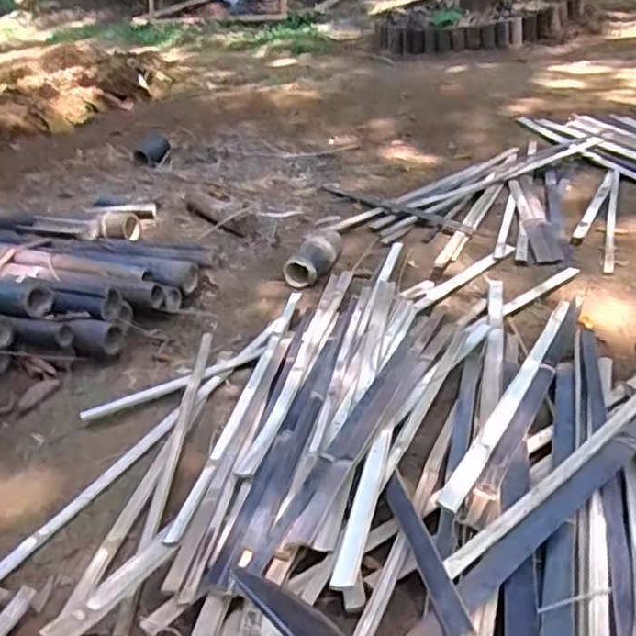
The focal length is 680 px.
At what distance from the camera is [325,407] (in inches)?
48.93

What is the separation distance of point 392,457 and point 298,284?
89.8 centimetres

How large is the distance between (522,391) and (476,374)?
0.133m

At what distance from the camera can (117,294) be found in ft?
5.451

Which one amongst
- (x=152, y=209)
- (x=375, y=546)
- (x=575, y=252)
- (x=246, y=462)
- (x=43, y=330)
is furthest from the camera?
(x=152, y=209)

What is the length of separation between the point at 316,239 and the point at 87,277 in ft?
2.096

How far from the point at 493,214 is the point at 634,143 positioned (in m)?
0.818

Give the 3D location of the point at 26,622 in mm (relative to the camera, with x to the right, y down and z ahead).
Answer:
(-420, 439, 973)

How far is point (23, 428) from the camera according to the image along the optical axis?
1.395 meters

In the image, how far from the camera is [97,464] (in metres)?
1.272

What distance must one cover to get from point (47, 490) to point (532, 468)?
2.818 ft

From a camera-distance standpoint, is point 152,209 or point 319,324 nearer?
point 319,324

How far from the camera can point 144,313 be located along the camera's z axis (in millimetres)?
1735

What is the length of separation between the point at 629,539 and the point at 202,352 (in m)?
0.942

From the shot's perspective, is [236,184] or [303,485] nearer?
[303,485]

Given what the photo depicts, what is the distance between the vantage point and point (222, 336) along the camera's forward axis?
5.530 feet

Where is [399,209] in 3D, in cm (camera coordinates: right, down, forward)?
(27.7, -36.7, 228.7)

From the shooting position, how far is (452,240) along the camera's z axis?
198.8 cm

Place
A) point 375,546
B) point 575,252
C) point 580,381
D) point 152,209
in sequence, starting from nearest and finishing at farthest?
point 375,546 → point 580,381 → point 575,252 → point 152,209

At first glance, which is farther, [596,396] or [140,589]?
[596,396]

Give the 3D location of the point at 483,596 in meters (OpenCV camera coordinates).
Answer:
(0.207, 0.349, 0.846)

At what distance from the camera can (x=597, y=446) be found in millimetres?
1048

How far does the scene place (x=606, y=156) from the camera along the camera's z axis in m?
2.469
